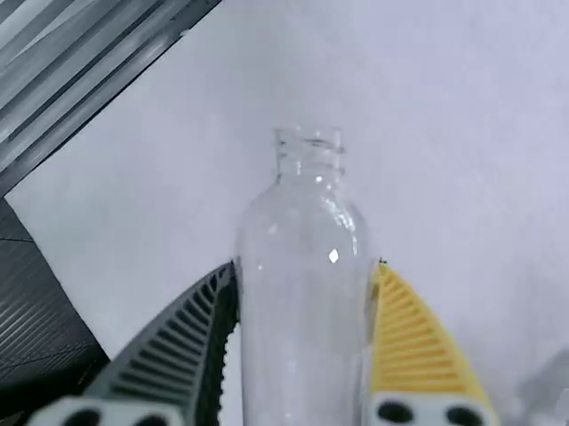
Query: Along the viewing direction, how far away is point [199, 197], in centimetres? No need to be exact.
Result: Its depth is about 32 centimetres.
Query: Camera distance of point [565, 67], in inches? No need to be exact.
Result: About 11 inches from the camera.
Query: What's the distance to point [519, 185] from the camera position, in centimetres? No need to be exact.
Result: Its depth is about 28 centimetres.
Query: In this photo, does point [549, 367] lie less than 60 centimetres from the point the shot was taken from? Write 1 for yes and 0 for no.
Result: 1
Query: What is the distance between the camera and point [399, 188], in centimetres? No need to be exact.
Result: Point [399, 188] sits about 29 centimetres away.
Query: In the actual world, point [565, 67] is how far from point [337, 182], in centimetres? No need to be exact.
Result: ~18 centimetres
